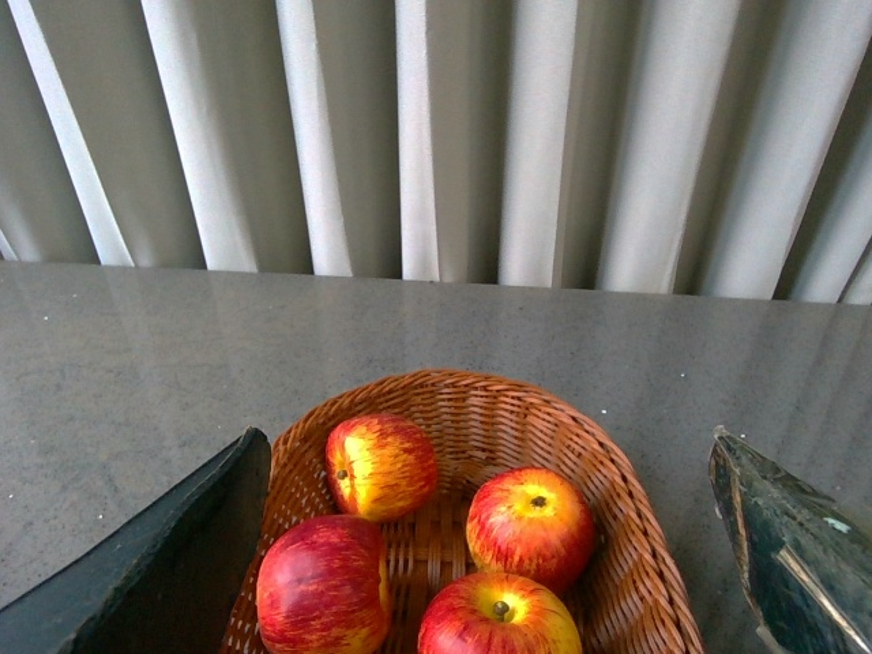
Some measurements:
delta to the apple at column 324, row 600 (gripper frame): 6 cm left, then 15 cm down, then 7 cm forward
the wicker basket at column 488, row 423 L-R distance from jaws: 3 cm right
